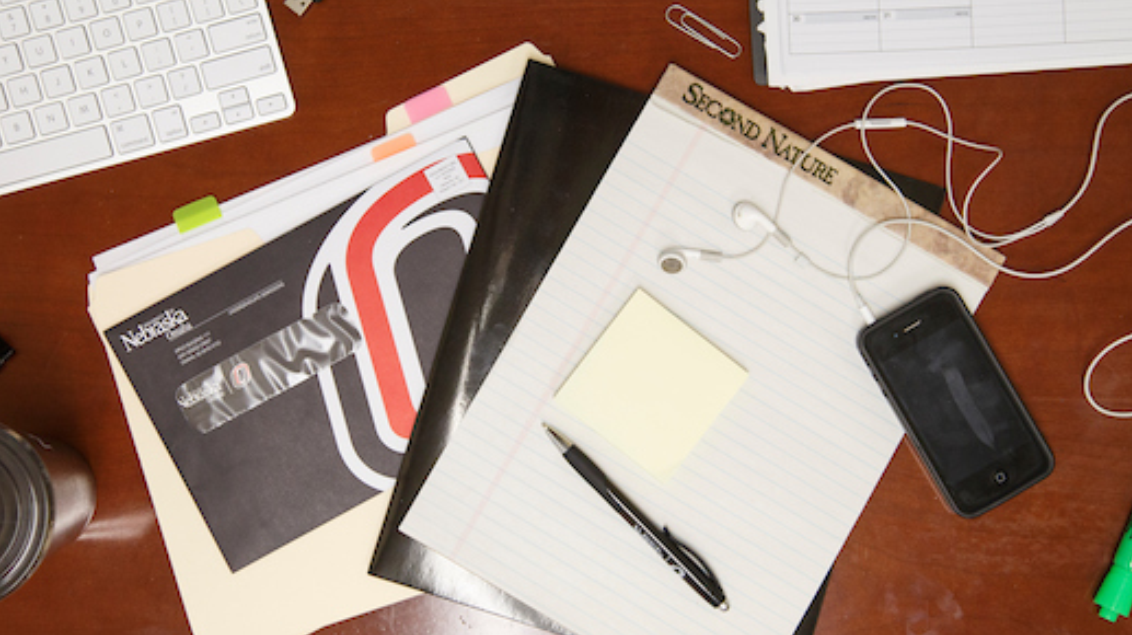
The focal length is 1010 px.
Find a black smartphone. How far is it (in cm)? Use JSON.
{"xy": [955, 401], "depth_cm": 54.1}
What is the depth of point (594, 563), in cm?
55.6
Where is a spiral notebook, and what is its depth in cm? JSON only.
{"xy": [966, 20], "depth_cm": 55.9}
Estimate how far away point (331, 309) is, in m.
0.572
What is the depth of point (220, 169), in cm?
57.8
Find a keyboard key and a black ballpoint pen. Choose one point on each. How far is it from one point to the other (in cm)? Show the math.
Keyboard key: pixel (27, 163), depth ≈ 57.4 cm
Black ballpoint pen: pixel (644, 524), depth ≈ 54.5 cm
Gap across the image ≈ 39.9 cm
Depth gap = 57.4 - 54.5 = 2.9 cm
Total distance = √(gap across the image² + depth gap²) = √(39.9² + 2.9²) = 40.0 cm
